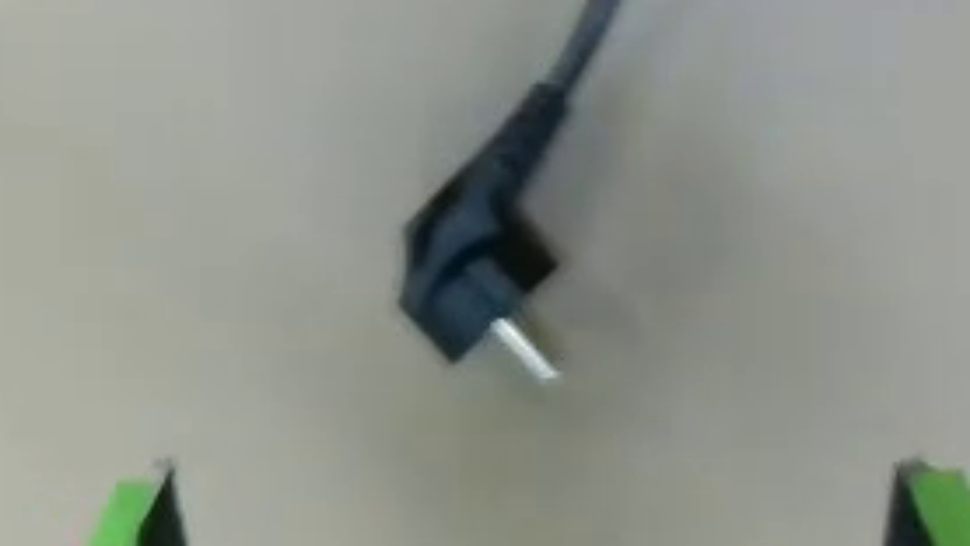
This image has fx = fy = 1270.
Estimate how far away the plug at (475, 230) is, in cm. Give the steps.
True span ≈ 3.2 cm
Opposite edges: (409, 229), (539, 232)
Apparent span = √((539 - 409)² + (232 - 229)²) = 130 px
Distance from the camera = focal length · true span / apparent span = 1270 · 3.2 / 130 = 31.3 cm
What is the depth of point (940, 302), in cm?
31.3
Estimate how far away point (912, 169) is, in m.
0.31
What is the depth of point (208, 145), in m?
0.34
